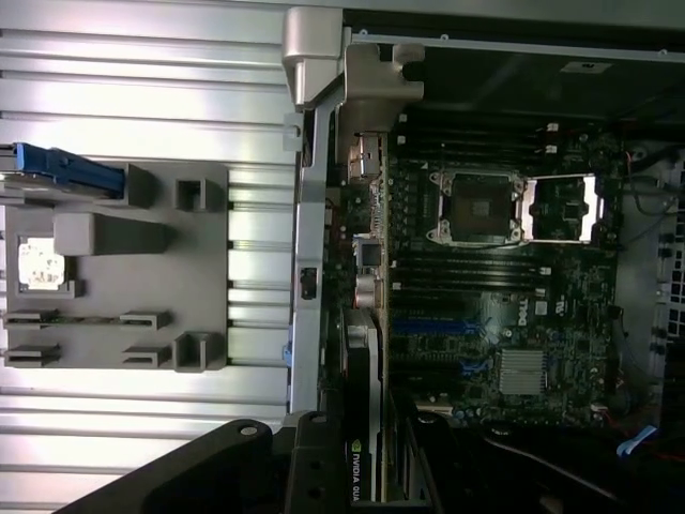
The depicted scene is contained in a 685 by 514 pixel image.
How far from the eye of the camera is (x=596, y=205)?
1.181ft

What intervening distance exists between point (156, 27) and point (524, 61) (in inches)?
13.73

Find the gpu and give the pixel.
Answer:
(365, 428)

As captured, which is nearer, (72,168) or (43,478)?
(72,168)

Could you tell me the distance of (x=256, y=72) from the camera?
1.370 feet

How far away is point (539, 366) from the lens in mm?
414

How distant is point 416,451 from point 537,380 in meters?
0.374

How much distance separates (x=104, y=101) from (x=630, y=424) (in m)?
0.621

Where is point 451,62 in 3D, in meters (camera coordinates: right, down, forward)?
(0.075, -0.136, 0.286)

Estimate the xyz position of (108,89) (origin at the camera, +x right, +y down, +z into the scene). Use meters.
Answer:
(-0.233, -0.173, 0.417)

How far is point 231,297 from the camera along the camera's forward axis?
43.0 centimetres

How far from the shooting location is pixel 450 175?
0.407 meters

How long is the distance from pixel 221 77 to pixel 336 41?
208 millimetres

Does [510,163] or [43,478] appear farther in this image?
[43,478]

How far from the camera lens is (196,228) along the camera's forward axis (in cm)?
42.2

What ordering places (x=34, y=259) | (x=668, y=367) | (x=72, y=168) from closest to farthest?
1. (x=72, y=168)
2. (x=668, y=367)
3. (x=34, y=259)

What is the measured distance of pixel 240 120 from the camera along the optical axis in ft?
1.378

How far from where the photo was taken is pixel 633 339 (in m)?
0.436
